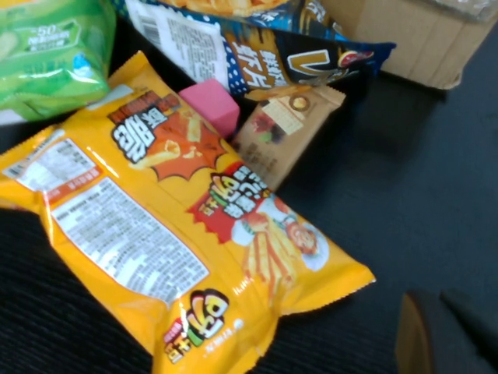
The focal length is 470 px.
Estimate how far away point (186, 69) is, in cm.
40.3
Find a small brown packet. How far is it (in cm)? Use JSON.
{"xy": [282, 125], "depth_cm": 39.4}
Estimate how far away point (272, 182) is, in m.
0.38
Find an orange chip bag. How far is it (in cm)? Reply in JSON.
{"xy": [173, 234], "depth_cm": 29.0}
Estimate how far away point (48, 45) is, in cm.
33.5
